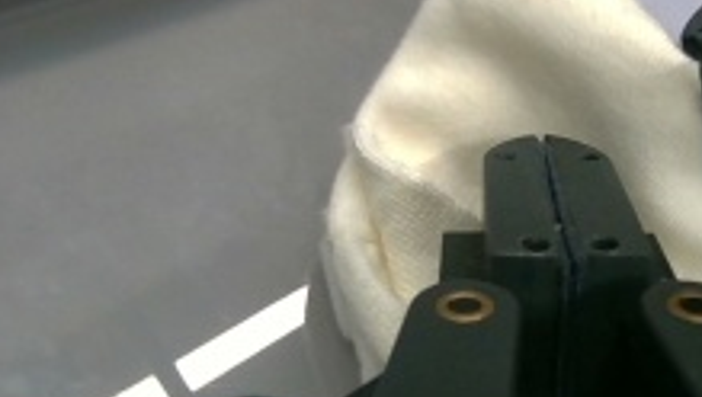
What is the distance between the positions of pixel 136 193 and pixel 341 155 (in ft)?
0.121

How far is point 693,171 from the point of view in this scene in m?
0.084

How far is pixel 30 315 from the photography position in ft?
0.380

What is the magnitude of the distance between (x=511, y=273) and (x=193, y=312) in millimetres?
68

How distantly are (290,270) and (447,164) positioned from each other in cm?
4.2

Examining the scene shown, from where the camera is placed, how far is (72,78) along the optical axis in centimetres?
13.7

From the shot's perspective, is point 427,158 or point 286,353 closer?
point 427,158

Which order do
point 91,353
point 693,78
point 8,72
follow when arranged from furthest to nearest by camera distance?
point 8,72 > point 91,353 > point 693,78

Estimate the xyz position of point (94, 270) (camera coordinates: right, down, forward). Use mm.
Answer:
(-40, 11, 120)

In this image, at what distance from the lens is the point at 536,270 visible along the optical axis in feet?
0.209

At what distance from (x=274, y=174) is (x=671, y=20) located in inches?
4.54

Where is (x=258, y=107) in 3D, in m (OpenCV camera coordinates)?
(-0.017, -0.018, 0.140)

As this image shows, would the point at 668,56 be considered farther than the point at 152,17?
No

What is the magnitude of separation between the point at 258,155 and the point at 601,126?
6.9 cm

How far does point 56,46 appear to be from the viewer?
0.140 meters

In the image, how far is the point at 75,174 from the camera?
0.420 feet

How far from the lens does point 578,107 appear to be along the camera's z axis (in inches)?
3.46

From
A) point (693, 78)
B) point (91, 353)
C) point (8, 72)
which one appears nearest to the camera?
point (693, 78)

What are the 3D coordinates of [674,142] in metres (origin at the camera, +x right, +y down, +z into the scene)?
(0.041, -0.007, 0.083)

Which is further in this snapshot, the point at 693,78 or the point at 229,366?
the point at 229,366

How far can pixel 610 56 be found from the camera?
0.084m

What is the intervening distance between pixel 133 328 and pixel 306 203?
0.035 meters

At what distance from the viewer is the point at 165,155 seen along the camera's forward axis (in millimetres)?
132
